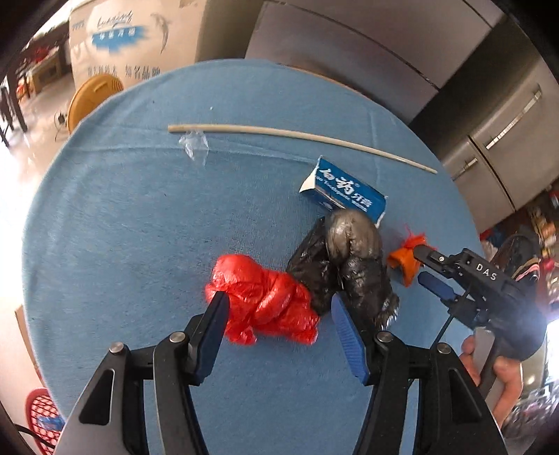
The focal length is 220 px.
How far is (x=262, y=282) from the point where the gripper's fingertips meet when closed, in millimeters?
13

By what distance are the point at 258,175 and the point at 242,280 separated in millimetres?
128

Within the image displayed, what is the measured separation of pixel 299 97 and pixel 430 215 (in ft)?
1.035

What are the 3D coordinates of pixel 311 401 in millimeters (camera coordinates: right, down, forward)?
(28, 138, 144)

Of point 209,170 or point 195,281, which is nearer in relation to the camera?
point 195,281

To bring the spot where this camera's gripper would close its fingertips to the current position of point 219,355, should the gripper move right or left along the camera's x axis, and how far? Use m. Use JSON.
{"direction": "left", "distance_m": 0.045}

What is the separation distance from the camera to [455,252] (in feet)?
1.000

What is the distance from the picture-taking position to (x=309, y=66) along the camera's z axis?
0.480 m

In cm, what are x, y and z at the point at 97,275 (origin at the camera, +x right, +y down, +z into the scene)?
(-15.1, 2.9, 12.8)

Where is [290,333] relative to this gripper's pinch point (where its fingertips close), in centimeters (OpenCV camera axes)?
(0.7, 2.9, 0.5)

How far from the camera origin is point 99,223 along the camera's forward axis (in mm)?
143

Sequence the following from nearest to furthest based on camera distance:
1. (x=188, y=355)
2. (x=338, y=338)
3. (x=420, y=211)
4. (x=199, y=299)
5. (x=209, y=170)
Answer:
(x=188, y=355), (x=199, y=299), (x=338, y=338), (x=209, y=170), (x=420, y=211)

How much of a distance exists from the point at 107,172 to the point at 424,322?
411 millimetres

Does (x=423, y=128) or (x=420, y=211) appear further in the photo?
(x=423, y=128)

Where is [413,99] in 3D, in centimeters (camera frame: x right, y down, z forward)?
(40.2, -42.2, 44.7)

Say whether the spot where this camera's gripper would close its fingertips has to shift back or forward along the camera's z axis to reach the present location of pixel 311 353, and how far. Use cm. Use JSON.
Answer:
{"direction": "forward", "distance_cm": 3.2}

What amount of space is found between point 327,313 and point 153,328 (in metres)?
0.147

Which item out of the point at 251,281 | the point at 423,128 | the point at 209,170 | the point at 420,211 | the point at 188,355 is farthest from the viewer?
the point at 423,128

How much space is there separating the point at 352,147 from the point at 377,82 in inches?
15.46

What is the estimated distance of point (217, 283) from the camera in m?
0.130

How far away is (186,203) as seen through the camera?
0.590ft

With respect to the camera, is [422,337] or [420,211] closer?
[422,337]

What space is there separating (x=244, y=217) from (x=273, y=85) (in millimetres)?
290

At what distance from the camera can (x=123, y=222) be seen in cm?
15.3

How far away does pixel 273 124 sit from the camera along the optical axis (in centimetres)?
26.3

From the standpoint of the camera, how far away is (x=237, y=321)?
125 millimetres

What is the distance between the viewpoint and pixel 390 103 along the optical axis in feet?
1.616
